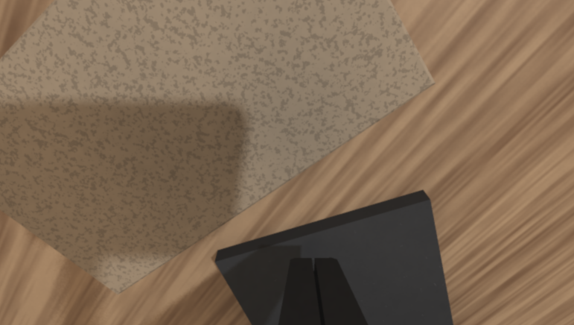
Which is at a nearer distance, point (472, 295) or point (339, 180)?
point (339, 180)

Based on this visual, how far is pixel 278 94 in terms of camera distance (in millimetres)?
84

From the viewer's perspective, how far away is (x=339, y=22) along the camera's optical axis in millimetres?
77

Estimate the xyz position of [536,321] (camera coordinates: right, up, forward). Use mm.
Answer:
(122, -78, 161)

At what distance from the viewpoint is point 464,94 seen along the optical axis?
111mm

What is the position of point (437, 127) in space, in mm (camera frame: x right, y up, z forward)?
(53, 12, 116)

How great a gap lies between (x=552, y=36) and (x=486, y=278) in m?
0.102

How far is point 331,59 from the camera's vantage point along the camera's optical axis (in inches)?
3.18

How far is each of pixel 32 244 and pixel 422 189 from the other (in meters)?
0.158

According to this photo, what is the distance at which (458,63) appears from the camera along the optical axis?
0.351 ft

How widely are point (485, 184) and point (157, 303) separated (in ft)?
0.487

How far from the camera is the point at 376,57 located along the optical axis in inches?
3.18

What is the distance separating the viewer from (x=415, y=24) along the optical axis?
0.102 meters

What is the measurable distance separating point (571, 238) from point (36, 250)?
0.223m

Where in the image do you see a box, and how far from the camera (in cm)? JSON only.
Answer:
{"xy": [178, 111], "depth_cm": 8.6}

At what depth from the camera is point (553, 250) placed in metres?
0.141

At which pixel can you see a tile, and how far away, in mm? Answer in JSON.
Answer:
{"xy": [371, 262], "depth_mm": 134}
